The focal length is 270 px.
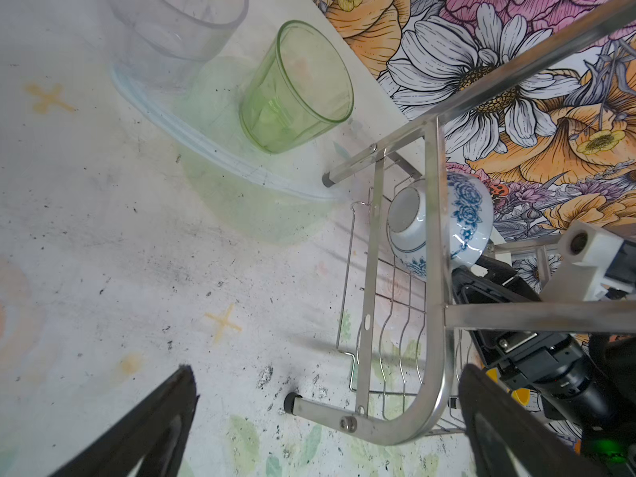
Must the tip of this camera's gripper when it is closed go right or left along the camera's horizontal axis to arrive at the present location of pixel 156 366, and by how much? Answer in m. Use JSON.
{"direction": "left", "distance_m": 0.113}

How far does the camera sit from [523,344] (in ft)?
0.707

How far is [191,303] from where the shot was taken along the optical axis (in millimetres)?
212

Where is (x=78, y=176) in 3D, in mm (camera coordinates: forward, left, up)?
(183, 157, 38)

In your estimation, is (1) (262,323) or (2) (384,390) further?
(2) (384,390)

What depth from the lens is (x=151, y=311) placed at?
0.194 m

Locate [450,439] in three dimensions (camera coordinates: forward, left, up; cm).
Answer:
(40.8, -20.2, -28.5)

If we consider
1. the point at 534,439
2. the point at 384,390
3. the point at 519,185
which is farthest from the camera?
the point at 519,185

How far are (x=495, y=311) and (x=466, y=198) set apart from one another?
132 mm

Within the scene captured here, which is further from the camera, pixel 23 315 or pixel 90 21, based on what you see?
pixel 90 21

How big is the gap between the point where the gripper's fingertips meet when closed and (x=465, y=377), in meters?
0.048

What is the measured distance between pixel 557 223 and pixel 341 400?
2.593ft

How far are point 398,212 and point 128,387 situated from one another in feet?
0.833

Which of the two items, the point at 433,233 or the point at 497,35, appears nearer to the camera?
the point at 433,233

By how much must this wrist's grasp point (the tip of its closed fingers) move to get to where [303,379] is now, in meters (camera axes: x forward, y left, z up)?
(0.169, 0.017, -0.079)

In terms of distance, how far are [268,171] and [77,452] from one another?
9.07 inches

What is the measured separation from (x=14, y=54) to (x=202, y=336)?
210 millimetres

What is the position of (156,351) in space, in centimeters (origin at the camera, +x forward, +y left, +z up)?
(19.2, 11.1, -7.2)

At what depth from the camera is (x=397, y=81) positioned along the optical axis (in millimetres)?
487

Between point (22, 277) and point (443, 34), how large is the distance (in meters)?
0.546

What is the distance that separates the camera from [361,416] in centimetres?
18.4

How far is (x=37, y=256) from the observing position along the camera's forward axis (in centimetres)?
16.5

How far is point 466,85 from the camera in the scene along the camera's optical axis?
0.462 m

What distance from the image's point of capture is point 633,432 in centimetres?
22.6

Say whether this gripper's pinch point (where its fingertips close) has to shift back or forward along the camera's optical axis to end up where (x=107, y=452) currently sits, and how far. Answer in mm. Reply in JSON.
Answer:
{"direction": "back", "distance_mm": 31}

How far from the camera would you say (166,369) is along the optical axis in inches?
7.66

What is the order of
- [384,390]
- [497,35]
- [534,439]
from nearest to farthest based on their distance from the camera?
[534,439]
[384,390]
[497,35]
